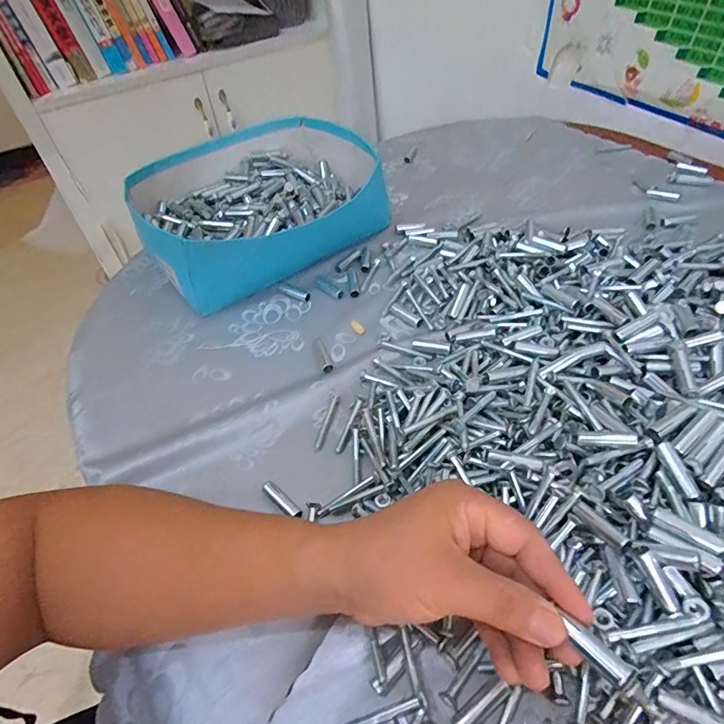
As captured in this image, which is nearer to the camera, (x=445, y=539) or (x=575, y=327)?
(x=445, y=539)

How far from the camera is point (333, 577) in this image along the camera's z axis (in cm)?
24.7

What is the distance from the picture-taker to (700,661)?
25.8 centimetres

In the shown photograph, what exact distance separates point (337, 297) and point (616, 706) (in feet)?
1.366

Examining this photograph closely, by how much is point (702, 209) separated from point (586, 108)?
32.6 cm

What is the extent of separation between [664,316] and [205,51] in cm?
113.5

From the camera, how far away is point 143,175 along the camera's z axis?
1.936ft

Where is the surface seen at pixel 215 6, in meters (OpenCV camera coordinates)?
(-0.355, -0.861, 1.106)

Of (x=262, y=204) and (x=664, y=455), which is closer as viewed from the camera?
(x=664, y=455)

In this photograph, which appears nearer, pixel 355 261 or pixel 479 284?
pixel 479 284

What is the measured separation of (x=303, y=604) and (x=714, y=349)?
401 millimetres

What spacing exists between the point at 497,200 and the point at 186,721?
64.0 centimetres

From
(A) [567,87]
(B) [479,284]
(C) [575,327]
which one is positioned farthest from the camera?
(A) [567,87]

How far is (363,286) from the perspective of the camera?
533 millimetres

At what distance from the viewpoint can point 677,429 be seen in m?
0.332

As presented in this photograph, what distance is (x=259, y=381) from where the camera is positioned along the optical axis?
44.8cm

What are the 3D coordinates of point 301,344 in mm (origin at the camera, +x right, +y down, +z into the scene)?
(-64, -19, 482)

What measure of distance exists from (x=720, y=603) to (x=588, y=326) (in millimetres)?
244

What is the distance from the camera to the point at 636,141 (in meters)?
0.754

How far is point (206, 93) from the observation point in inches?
43.28

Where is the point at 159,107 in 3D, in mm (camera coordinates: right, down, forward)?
(-468, -587, 1054)

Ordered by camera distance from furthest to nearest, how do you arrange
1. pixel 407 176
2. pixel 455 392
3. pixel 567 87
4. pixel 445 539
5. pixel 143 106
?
pixel 143 106, pixel 567 87, pixel 407 176, pixel 455 392, pixel 445 539

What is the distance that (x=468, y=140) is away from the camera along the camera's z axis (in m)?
0.757
